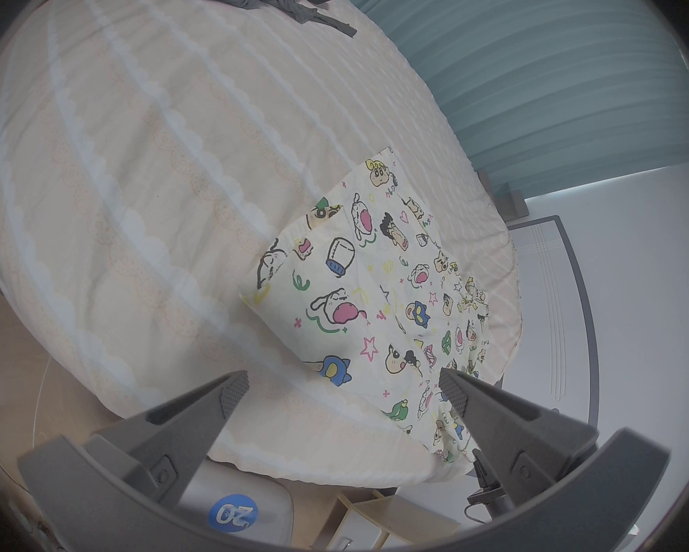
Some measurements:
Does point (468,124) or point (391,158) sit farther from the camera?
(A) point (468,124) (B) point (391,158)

A

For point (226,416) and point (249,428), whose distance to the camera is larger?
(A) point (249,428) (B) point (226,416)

A

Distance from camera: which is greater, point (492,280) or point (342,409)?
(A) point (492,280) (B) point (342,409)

A

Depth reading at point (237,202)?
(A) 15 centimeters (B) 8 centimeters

A

